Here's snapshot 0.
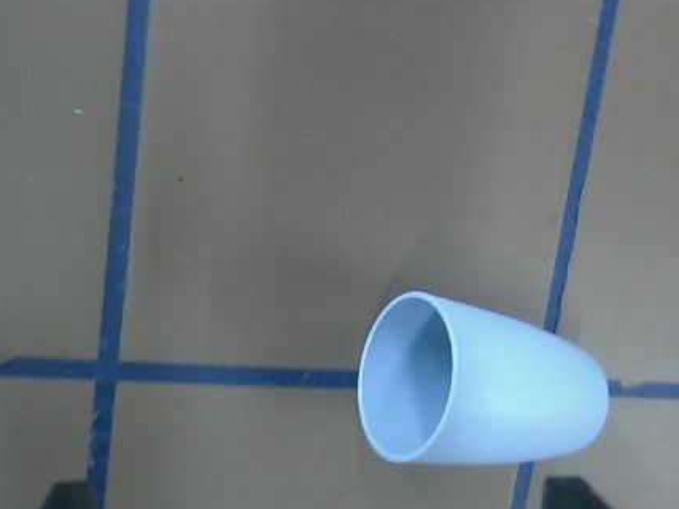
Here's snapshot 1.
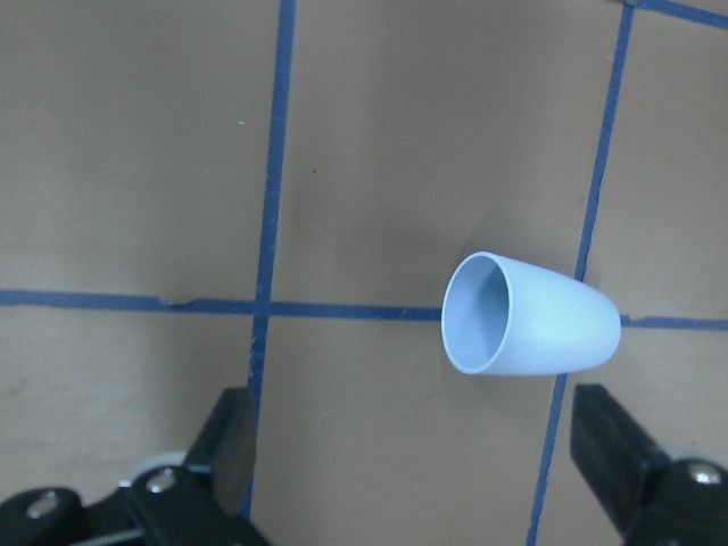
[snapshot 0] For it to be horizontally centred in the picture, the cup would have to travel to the left.
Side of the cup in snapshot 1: right.
